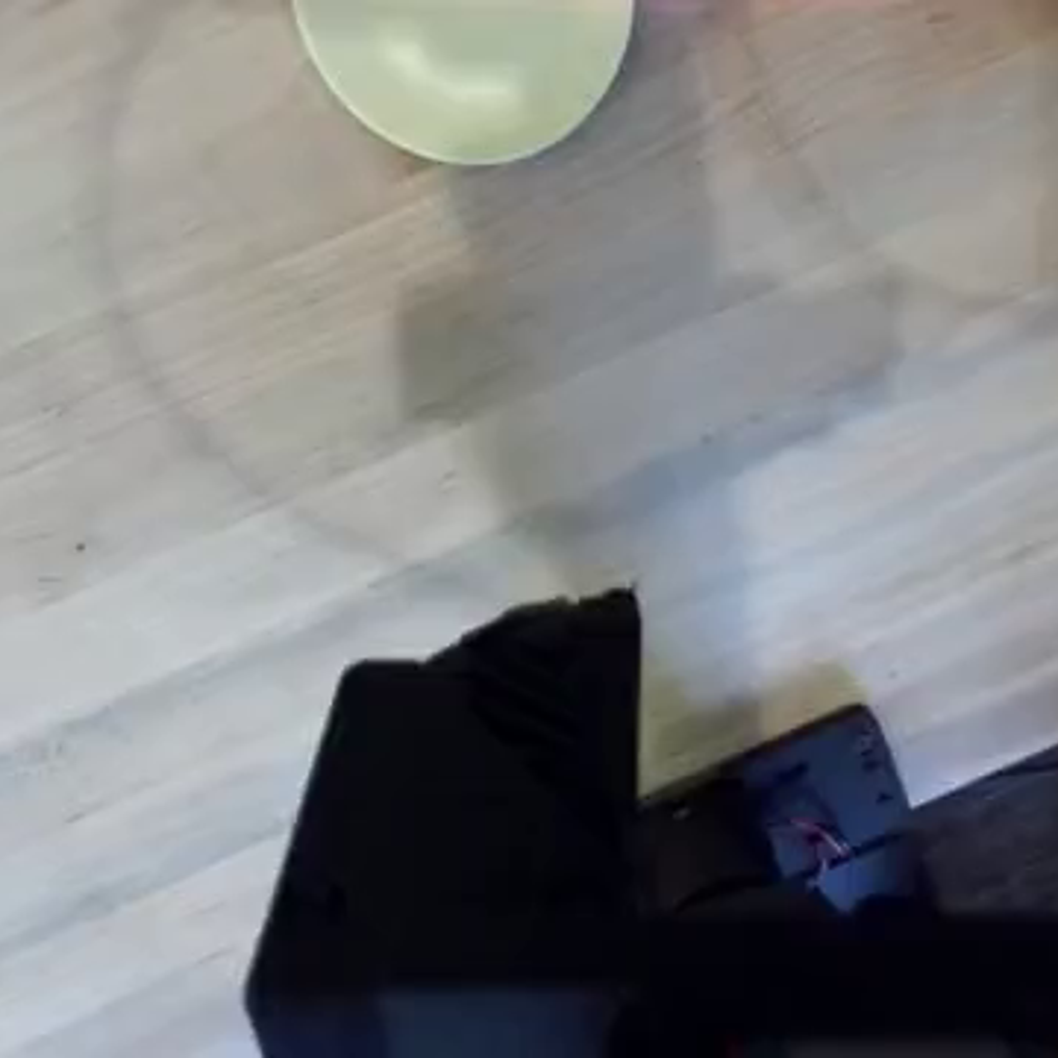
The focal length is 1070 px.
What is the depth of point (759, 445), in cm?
44.7
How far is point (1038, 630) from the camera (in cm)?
50.3
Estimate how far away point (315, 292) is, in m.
0.398
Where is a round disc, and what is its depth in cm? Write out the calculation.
Position in the image: (465, 66)
Endpoints: (324, 83), (612, 83)
Span in pixels = 612 − 324 = 288 px
Actual span ≈ 10.0 cm
Depth = focal length × actual span / span in pixels = 1070 × 10.0 / 288 = 37.2 cm
